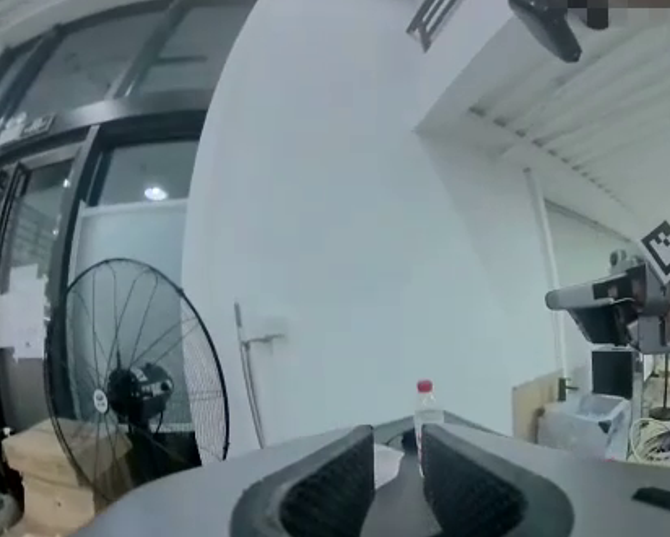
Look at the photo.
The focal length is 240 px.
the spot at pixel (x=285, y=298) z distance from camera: 104.6 centimeters
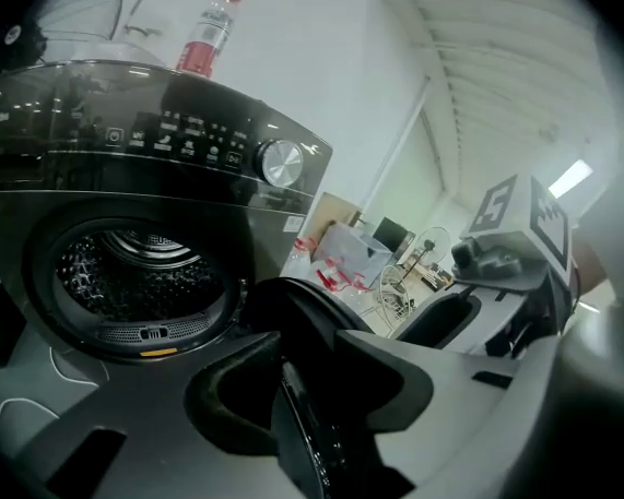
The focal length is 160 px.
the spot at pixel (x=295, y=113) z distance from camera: 80.3 centimeters
